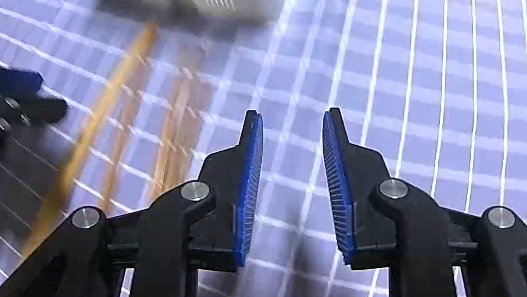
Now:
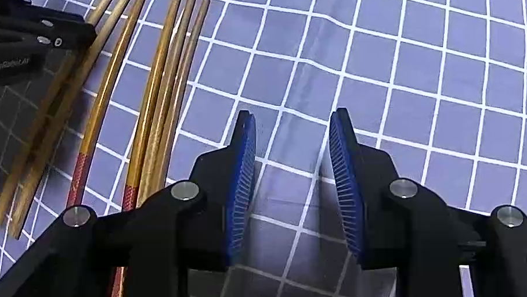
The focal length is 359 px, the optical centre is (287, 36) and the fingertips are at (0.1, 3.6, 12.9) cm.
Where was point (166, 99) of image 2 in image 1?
[175, 167]
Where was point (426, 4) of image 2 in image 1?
[391, 83]
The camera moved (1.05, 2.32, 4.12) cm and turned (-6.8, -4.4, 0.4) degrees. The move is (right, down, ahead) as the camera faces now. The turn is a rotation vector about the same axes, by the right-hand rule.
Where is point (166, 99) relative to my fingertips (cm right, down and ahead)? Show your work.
Same point in image 1: (175, 167)
Lens distortion: too large to triangulate
Depth ≈ 19.3 cm
Right of the camera ≈ -6.9 cm
Down from the camera ≈ 3.6 cm
From the fingertips = (right, down, depth) - fingertips = (-6.9, 3.6, 19.3) - (0.1, 3.6, 12.9) = (-7.0, 0.0, 6.4) cm
Between the fingers? no
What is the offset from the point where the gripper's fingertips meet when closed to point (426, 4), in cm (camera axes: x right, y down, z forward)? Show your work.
Same point in image 1: (391, 83)
Lens distortion: too large to triangulate
Depth ≈ 20.0 cm
Right of the camera ≈ 8.2 cm
Down from the camera ≈ -1.9 cm
From the fingertips = (right, down, depth) - fingertips = (8.2, -1.9, 20.0) - (0.1, 3.6, 12.9) = (8.1, -5.5, 7.1) cm
Between the fingers? no
